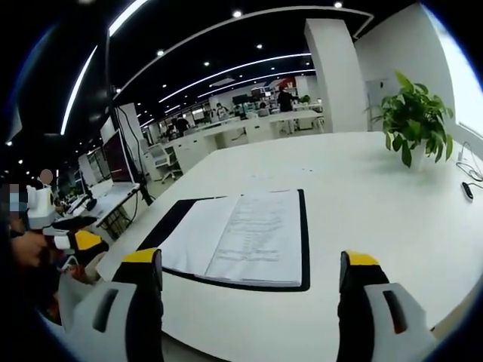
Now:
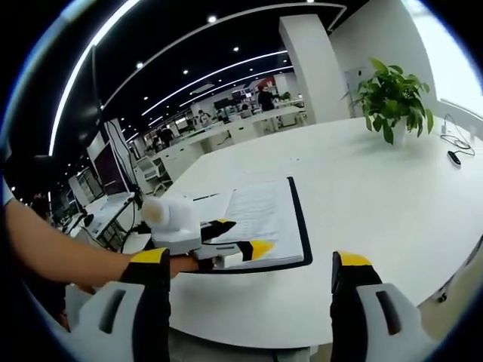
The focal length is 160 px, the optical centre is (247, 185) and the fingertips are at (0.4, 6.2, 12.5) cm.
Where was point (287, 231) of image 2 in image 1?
[289, 251]
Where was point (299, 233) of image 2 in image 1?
[301, 254]
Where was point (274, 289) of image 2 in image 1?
[267, 311]
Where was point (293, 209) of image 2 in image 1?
[298, 226]
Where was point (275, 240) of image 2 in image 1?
[275, 259]
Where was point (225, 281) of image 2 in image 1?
[220, 293]
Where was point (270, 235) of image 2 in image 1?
[271, 253]
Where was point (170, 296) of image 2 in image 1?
[163, 296]
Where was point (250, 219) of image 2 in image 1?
[253, 232]
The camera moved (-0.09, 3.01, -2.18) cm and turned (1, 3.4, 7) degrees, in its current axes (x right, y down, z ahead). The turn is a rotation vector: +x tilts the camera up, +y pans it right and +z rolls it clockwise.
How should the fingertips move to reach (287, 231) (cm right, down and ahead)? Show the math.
Match in image 1: (289, 251)
Lens distortion: too large to triangulate
Depth: about 30.5 cm
Right of the camera: about 8.0 cm
Down from the camera: about 9.3 cm
From the fingertips = (right, down, depth) - fingertips = (8.0, 9.3, 30.5) - (0.4, 6.2, 12.5) = (7.6, 3.1, 18.0) cm
If I closed now, would that point be between the fingertips? no
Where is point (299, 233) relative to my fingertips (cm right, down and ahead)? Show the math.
Match in image 1: (301, 254)
Lens distortion: too large to triangulate
Depth: about 28.9 cm
Right of the camera: about 10.0 cm
Down from the camera: about 9.4 cm
From the fingertips = (right, down, depth) - fingertips = (10.0, 9.4, 28.9) - (0.4, 6.2, 12.5) = (9.6, 3.2, 16.4) cm
If I closed now, would that point be between the fingertips? no
